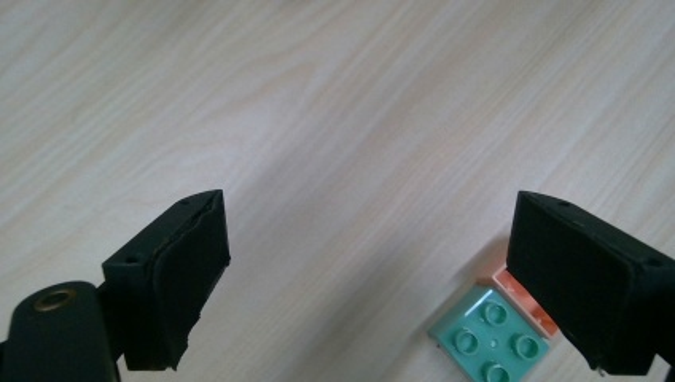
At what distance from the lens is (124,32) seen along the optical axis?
0.201m

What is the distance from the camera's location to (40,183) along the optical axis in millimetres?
180

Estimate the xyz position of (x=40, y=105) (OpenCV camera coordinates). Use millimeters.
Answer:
(-166, -48, 191)

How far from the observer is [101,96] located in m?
0.191

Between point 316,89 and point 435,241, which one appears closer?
point 435,241

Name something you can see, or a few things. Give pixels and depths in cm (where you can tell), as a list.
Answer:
- orange brick (522, 300)
- teal brick (489, 335): 13.6 cm

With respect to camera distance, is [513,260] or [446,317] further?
[446,317]

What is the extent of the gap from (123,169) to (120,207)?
0.020 meters

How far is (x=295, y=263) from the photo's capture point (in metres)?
0.165

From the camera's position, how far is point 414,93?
0.607 feet

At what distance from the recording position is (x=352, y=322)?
158 millimetres

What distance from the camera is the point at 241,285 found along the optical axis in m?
0.164

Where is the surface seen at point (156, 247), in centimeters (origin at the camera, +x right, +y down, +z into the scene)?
(-3.6, 1.1, 6.8)

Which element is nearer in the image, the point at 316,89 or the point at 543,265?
the point at 543,265

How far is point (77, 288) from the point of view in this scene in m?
0.063

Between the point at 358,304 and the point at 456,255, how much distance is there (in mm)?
51

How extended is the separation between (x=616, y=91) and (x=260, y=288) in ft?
0.688

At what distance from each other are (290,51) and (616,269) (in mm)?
178
